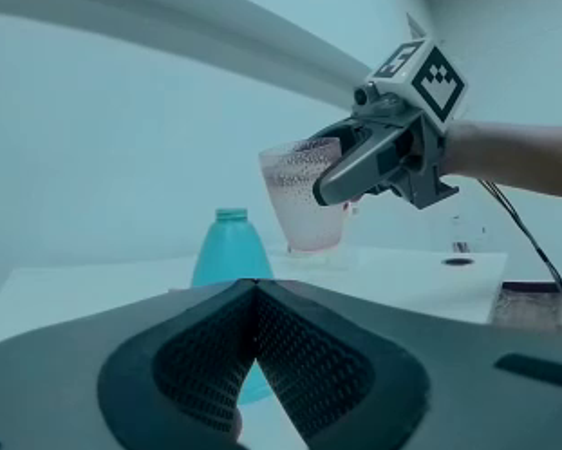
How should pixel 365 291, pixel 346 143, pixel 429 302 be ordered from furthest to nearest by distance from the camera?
pixel 365 291, pixel 429 302, pixel 346 143

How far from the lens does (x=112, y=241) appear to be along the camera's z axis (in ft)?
1.993

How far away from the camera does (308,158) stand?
8.83 inches

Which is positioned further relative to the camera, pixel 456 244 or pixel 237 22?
pixel 456 244

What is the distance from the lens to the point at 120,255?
621 millimetres

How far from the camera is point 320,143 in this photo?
0.729 feet

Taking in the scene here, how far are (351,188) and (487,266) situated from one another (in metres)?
0.453

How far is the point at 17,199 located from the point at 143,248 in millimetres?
322

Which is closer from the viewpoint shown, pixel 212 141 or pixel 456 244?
pixel 212 141

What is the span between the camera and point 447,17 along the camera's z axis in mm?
2171

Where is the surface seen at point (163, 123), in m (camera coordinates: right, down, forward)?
(-0.323, -0.267, 0.667)

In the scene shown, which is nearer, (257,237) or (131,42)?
(257,237)

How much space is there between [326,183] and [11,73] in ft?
2.414

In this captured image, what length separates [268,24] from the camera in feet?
2.494

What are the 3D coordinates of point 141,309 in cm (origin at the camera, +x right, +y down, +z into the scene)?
(-4.6, 3.1, 8.9)

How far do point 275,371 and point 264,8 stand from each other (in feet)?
3.080

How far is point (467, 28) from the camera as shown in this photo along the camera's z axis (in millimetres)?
2067

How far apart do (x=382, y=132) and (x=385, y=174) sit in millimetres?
37

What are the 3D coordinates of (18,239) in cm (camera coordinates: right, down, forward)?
(-56.4, 7.0, 46.2)

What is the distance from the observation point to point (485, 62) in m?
2.042

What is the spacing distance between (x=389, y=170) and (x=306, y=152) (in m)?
0.072

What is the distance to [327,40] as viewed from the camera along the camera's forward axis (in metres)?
0.908

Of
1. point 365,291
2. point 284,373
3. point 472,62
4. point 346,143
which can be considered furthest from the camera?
point 472,62
